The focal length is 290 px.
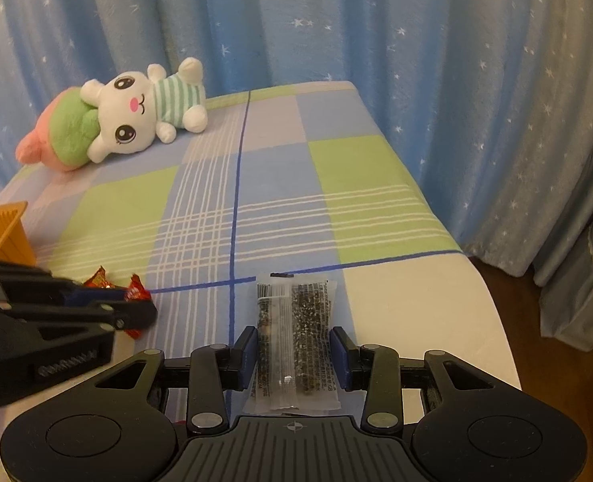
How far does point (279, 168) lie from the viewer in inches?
11.23

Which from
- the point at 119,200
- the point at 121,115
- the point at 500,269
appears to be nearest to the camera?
the point at 119,200

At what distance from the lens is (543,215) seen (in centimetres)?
75.4

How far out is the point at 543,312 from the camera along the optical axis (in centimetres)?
84.3

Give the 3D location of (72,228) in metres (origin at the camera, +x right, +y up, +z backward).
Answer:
(-0.256, 0.020, -0.273)

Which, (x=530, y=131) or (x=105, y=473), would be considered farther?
(x=530, y=131)

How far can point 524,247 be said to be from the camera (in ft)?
2.89

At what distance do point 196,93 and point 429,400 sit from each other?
1.391ft

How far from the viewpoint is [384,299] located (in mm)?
178

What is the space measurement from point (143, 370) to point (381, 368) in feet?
0.23

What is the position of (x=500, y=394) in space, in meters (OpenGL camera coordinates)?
(0.052, -0.037, -0.055)

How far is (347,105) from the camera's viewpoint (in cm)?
38.3

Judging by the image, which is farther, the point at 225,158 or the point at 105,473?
the point at 225,158

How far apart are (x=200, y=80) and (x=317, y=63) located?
23.1cm

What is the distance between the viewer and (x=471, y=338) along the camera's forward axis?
0.15 meters

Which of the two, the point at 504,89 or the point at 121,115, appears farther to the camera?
the point at 504,89

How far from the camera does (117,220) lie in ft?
0.87

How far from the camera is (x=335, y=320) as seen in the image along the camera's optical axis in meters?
0.17

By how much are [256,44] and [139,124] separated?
0.999ft

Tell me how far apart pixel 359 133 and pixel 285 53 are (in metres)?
0.29

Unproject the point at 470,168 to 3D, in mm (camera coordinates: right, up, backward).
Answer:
(412, 179, -611)

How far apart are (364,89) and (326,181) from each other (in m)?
0.45

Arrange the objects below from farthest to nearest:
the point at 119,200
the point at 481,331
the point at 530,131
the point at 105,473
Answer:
the point at 530,131 > the point at 119,200 > the point at 481,331 > the point at 105,473
